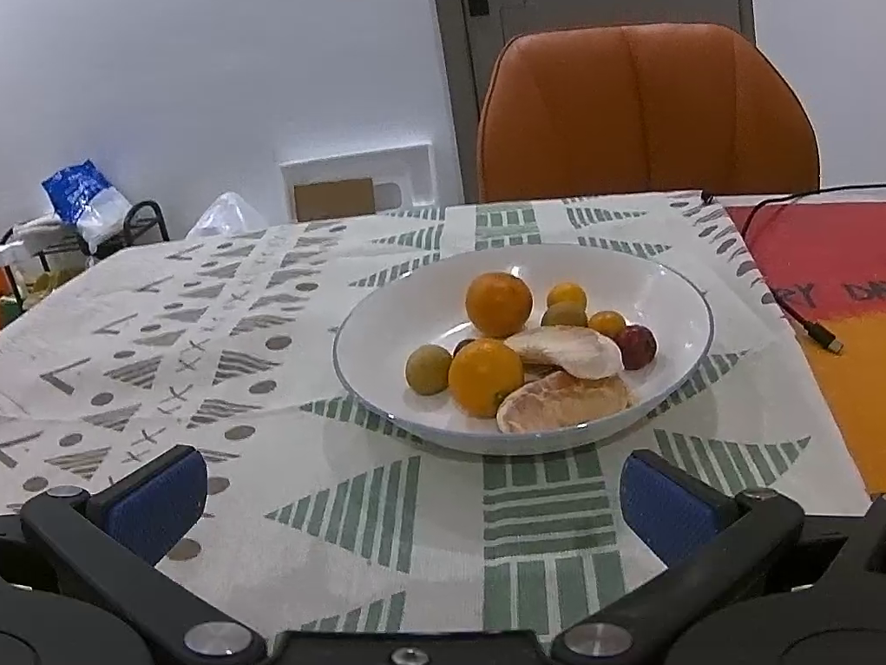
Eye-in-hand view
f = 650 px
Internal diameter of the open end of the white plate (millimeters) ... 193
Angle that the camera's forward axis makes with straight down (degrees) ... 61
